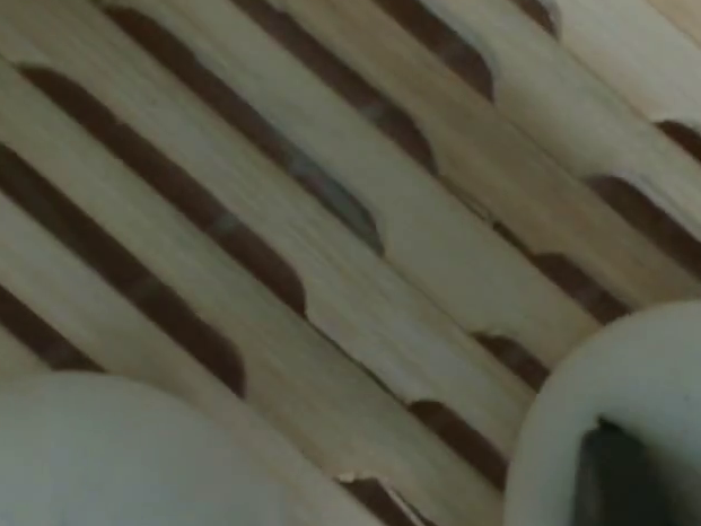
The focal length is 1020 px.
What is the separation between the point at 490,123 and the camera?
14.4 centimetres

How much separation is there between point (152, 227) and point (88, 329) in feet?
0.051

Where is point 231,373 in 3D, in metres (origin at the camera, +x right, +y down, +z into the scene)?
(-0.016, 0.015, 0.135)

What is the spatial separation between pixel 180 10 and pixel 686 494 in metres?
0.089

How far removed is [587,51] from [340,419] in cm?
6.4

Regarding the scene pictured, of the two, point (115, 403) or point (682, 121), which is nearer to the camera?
point (115, 403)

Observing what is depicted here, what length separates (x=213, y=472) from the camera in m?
0.114

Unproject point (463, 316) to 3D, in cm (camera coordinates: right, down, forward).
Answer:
(1.5, 0.7, 13.8)

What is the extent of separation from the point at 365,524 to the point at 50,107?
68mm

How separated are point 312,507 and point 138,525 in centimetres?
3.0

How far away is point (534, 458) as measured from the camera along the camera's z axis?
11.7cm

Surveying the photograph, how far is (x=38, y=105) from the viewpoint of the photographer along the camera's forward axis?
0.135 meters

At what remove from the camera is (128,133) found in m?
0.138

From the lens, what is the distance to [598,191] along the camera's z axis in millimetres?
148

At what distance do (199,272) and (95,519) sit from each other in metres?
0.039

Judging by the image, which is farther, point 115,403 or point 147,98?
point 147,98

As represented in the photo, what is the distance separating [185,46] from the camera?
141 millimetres

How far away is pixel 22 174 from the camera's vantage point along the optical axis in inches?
5.33

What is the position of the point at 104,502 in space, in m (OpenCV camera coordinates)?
(-0.026, 0.025, 0.107)

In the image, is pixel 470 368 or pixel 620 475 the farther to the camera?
pixel 470 368

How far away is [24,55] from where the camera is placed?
136mm
